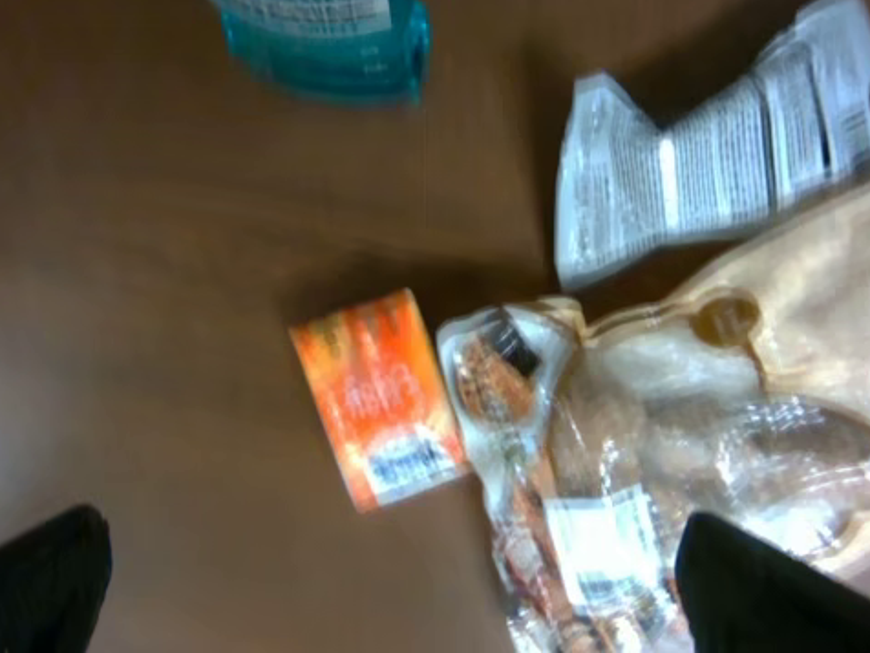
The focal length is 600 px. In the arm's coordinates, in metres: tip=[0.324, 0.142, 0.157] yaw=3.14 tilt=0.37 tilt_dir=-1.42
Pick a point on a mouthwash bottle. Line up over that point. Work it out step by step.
Mouthwash bottle: at (337, 46)
Going straight down, the gripper lands at: (413, 390)
Error right in the image ≈ -0.027 m
Error up in the image ≈ 0.122 m
Image right, in the arm's axes = (cos(yaw), sin(yaw)) = (cos(3.14), sin(3.14)) = (-1.000, 0.002)
Image up, in the arm's axes = (-sin(yaw), cos(yaw)) = (-0.002, -1.000)
Move = error right × image right + error up × image up = -0.027 × (-1.000, 0.002) + 0.122 × (-0.002, -1.000) = (0.027, -0.122) m
New position = tip + move = (0.324, 0.142) + (0.027, -0.122) = (0.351, 0.020) m
Distance to move = √(0.027² + (-0.122)²) = 0.125 m
Lined up to begin with (within 0.02 m)? 0.125 ≥ 0.02, so no
